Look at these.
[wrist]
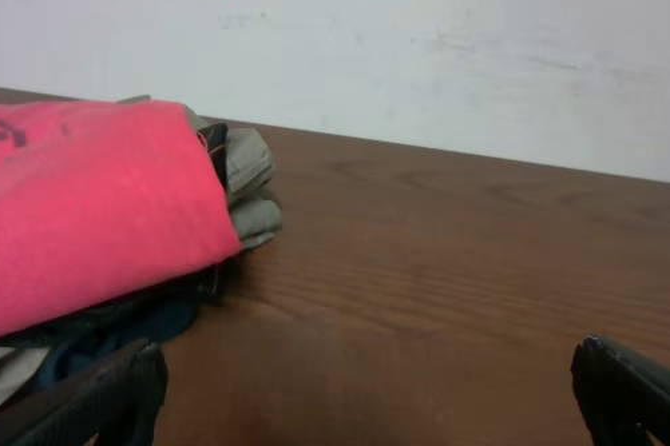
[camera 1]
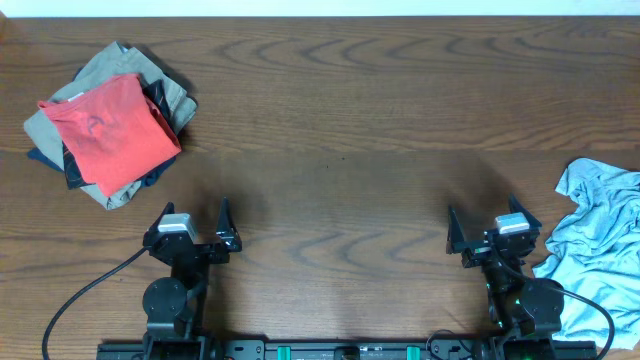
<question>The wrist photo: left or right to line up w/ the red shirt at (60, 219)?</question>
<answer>left</answer>
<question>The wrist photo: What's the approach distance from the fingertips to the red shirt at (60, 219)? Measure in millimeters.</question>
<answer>~108 millimetres</answer>
